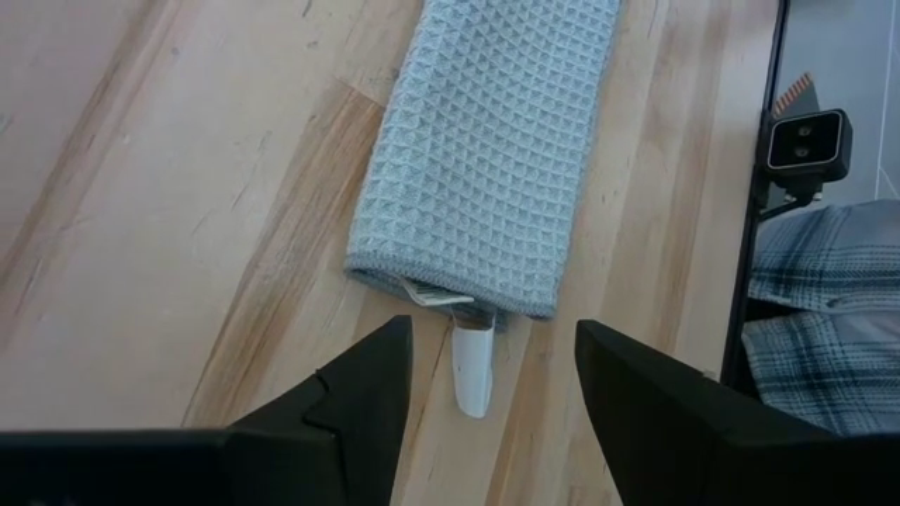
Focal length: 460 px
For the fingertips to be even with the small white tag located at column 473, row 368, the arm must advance 2.5 inches.
